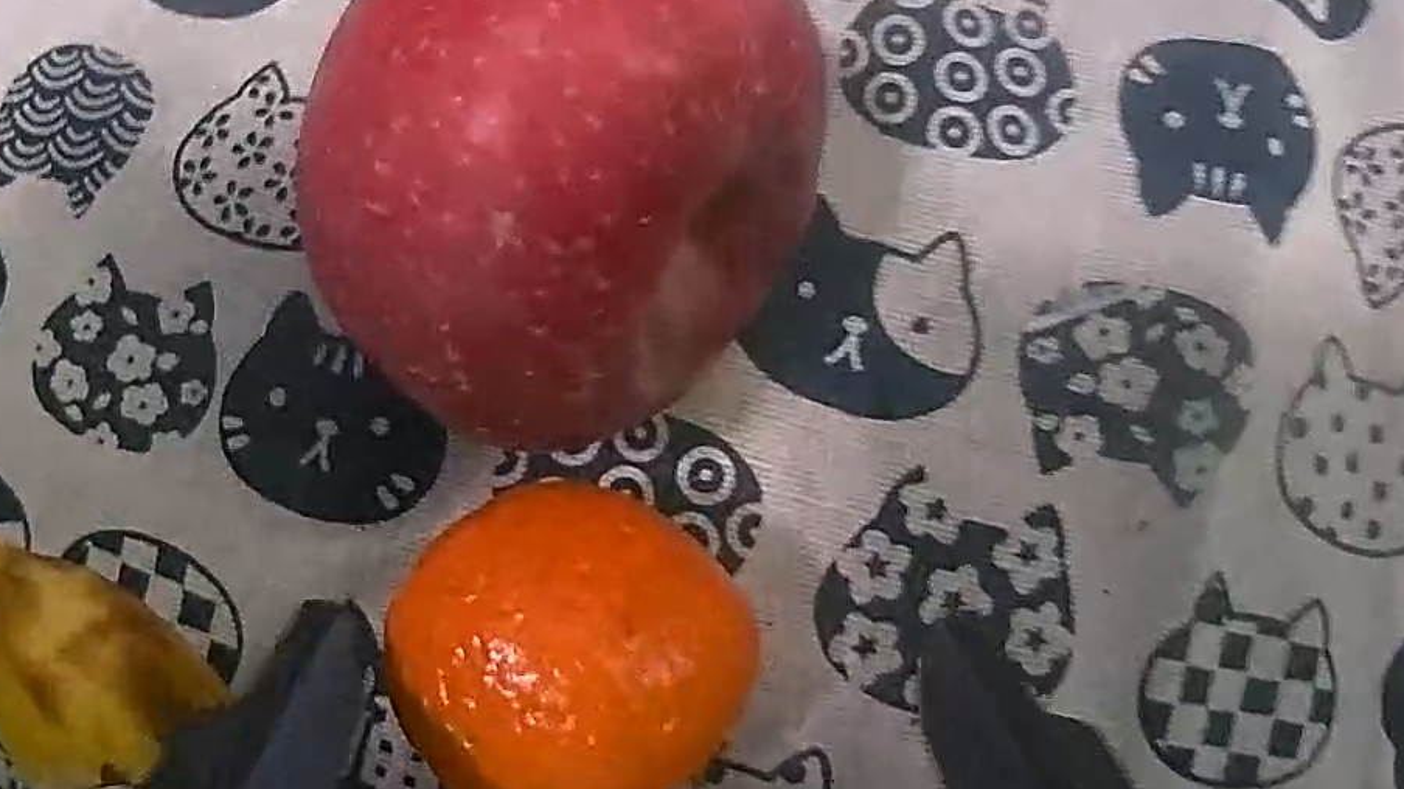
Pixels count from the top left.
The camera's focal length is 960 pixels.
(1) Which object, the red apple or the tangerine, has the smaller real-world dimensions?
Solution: tangerine
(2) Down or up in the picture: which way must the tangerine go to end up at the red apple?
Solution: up
